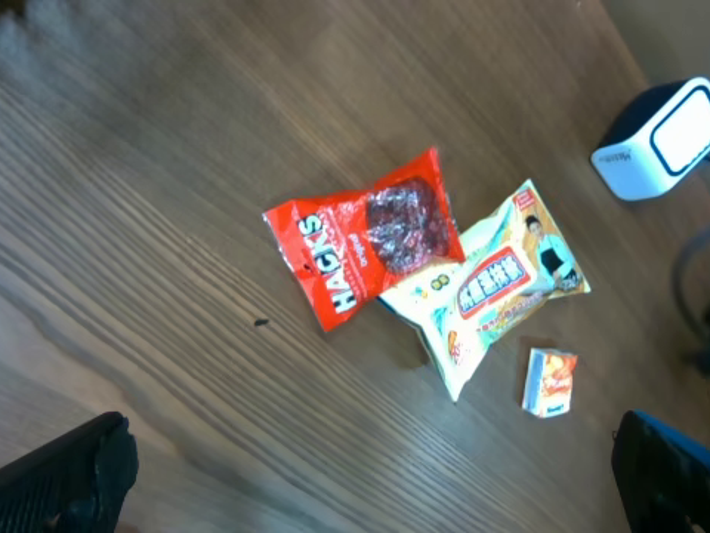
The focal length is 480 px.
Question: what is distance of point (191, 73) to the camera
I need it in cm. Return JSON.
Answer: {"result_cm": 37.6}

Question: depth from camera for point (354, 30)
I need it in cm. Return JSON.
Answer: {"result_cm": 42.7}

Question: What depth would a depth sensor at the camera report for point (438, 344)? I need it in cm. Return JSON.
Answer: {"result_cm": 44.4}

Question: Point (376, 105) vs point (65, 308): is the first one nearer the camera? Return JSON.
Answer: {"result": false}

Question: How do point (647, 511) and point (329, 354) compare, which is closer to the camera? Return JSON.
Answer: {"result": "point (647, 511)"}

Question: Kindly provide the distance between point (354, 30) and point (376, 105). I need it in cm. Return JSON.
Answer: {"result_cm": 6.7}

